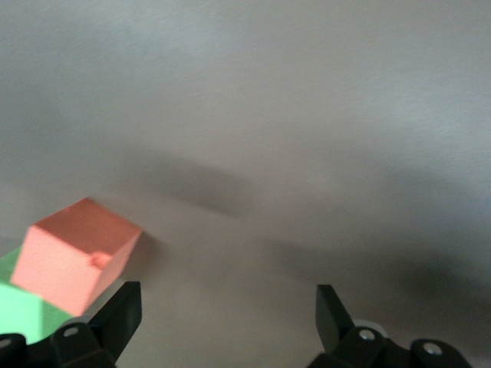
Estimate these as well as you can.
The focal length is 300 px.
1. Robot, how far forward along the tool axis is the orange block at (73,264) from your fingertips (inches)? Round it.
2 inches
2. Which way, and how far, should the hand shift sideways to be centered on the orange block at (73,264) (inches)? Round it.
5 inches left
